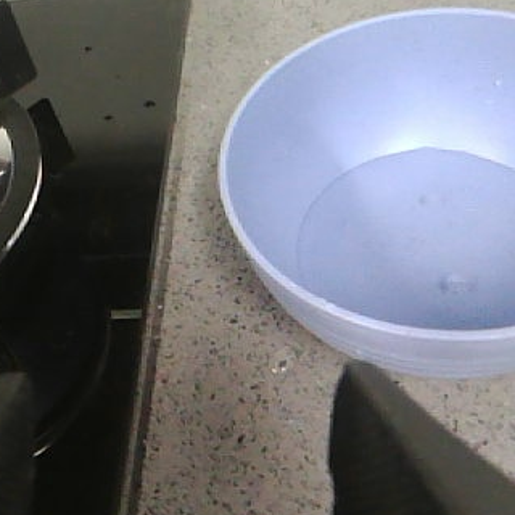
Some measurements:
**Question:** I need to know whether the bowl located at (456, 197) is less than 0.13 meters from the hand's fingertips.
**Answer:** No

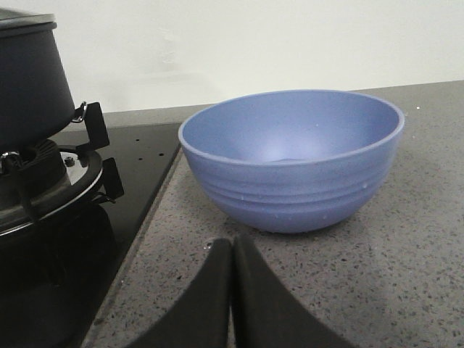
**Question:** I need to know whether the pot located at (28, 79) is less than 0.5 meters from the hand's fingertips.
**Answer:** Yes

